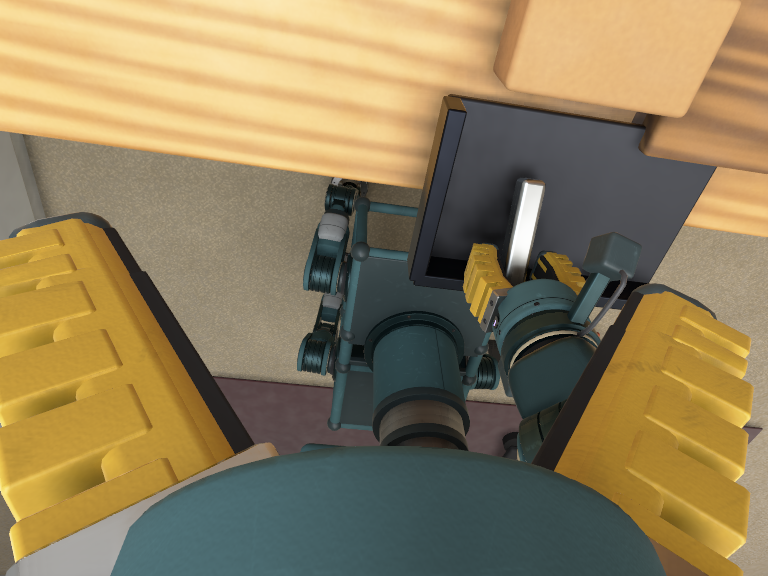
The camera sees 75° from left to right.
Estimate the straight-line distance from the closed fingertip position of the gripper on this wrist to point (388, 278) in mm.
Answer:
759

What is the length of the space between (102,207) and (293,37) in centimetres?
117.6

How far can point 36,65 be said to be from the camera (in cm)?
38.9

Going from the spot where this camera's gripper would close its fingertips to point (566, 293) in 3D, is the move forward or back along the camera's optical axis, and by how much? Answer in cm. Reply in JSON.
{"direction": "forward", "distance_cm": 24.6}

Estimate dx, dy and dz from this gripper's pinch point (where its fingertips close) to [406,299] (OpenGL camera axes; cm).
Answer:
(4.2, -1.7, -78.7)

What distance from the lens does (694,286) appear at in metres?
1.53

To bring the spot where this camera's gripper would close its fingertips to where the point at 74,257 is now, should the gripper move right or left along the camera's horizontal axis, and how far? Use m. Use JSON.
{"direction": "left", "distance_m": 0.053}

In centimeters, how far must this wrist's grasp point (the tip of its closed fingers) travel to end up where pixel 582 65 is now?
30.8

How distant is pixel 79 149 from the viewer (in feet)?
4.06

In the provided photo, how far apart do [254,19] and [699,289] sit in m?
1.59

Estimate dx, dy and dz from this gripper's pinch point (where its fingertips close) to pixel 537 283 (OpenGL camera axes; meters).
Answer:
(0.116, 0.007, -0.252)

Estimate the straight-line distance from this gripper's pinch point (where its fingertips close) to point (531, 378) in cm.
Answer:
23.6

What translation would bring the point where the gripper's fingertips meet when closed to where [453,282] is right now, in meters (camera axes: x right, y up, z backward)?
(0.066, 0.009, -0.346)

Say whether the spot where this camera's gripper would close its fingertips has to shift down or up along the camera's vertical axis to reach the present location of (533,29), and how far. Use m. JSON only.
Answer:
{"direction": "up", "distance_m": 0.175}

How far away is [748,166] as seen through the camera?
1.386 ft

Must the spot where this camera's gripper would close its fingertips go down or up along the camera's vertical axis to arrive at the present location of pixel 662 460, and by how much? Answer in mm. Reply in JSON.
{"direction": "down", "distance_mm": 21}

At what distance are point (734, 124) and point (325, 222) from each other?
0.72m

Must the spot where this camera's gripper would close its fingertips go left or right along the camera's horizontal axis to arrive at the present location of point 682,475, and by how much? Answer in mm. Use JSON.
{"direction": "right", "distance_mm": 43}

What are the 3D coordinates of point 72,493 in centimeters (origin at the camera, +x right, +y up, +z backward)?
(-3.8, -2.5, -6.0)

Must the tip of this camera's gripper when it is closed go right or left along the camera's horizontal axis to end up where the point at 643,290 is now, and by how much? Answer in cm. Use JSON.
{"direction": "right", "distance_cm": 6.0}
